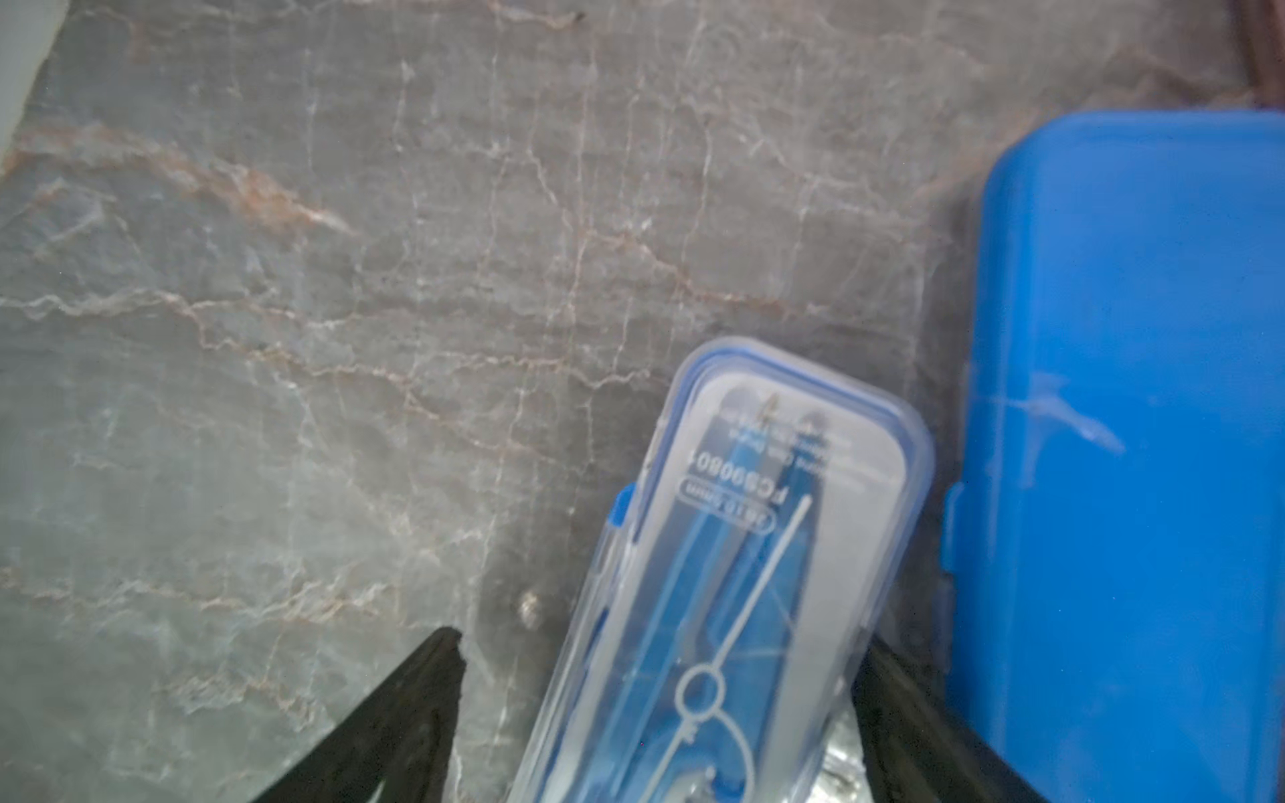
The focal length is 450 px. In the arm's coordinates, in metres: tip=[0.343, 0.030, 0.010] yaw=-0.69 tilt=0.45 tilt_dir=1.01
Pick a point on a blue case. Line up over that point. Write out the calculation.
Blue case: pixel (1113, 559)
Going straight down, the gripper lands at: (654, 650)
Gap right in the picture: about 0.078 m
Gap up in the picture: about 0.025 m
Picture right, in the arm's axes = (cos(yaw), sin(yaw)) = (cos(-0.69), sin(-0.69)) = (0.771, -0.637)
Picture up, in the arm's axes = (-sin(yaw), cos(yaw)) = (0.637, 0.771)
Move = gap right * picture right + gap up * picture up = 0.078 * (0.771, -0.637) + 0.025 * (0.637, 0.771) = (0.076, -0.030) m
New position = tip + move = (0.343, 0.030) + (0.076, -0.030) = (0.419, 0.000) m
Distance to move = sqrt(0.076^2 + (-0.030)^2) = 0.082 m
Lined up before the move (within 0.02 m)? 0.082 >= 0.02, so no
